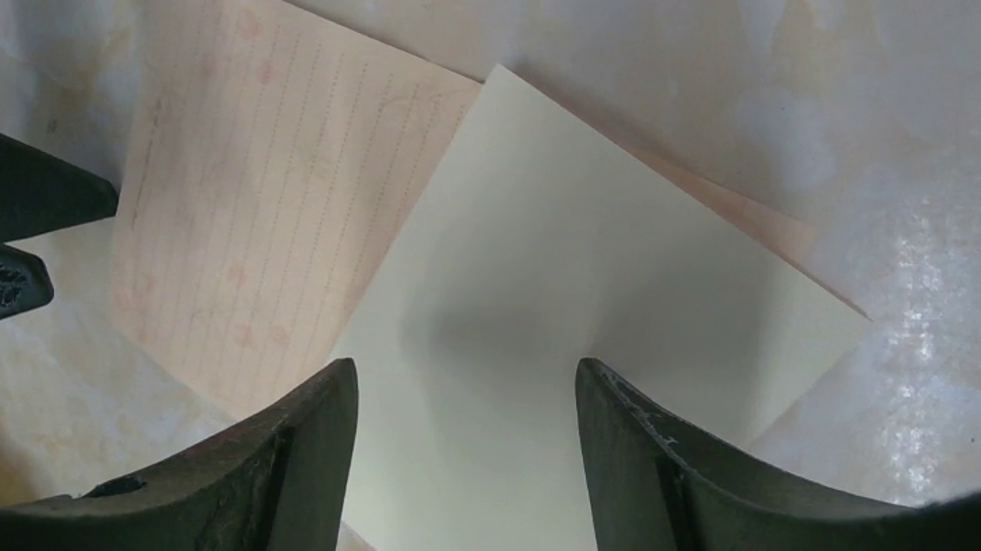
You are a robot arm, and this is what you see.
Q: What is the depth value of the paper at [561, 263]? (Unit: cm) No need to be exact.
A: Roughly 16 centimeters.
Q: Relative to my gripper, is the paper at [561, 263] on the left or the right?
A: Right, as far as I can tell.
